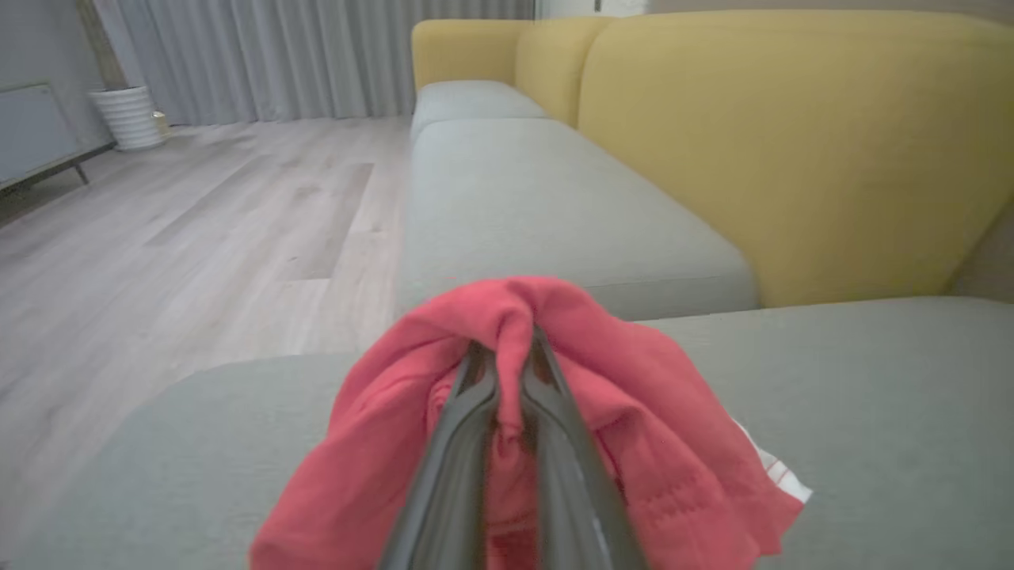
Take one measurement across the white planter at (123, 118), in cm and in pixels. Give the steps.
Actual span ≈ 27.9 cm
Edge pixels: (107, 124), (153, 109)
Span in pixels = √((153 - 107)² + (124 - 109)²) = 48 px
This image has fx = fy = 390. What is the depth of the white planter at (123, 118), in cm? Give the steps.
Depth = focal length · actual span / span in pixels = 390 · 27.9 / 48 = 226.7 cm
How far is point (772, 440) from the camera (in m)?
0.281
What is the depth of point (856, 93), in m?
0.472
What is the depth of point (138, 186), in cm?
182.2
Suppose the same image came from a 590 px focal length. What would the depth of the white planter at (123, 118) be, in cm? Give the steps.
Depth = focal length · actual span / span in pixels = 590 · 27.9 / 48 = 342.9 cm
